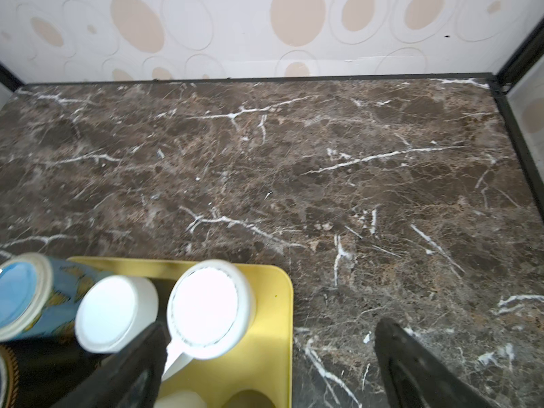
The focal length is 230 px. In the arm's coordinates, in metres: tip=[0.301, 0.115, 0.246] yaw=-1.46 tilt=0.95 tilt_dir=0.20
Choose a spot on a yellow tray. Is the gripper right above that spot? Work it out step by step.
Yellow tray: pixel (257, 364)
Going straight down, the gripper lands at: (291, 329)
Error right in the picture: about -0.045 m
Error up in the picture: about -0.037 m
Picture right, in the arm's axes = (cos(yaw), sin(yaw)) = (cos(-1.46), sin(-1.46)) = (0.111, -0.994)
Picture up, in the arm's axes = (-sin(yaw), cos(yaw)) = (0.994, 0.111)
Move = error right * picture right + error up * picture up = -0.045 * (0.111, -0.994) + (-0.037) * (0.994, 0.111) = (-0.042, 0.041) m
New position = tip + move = (0.301, 0.115) + (-0.042, 0.041) = (0.259, 0.156) m
Length of the move = sqrt((-0.042)^2 + 0.041^2) = 0.059 m
Lined up (within 0.02 m)? 0.059 >= 0.02, so no
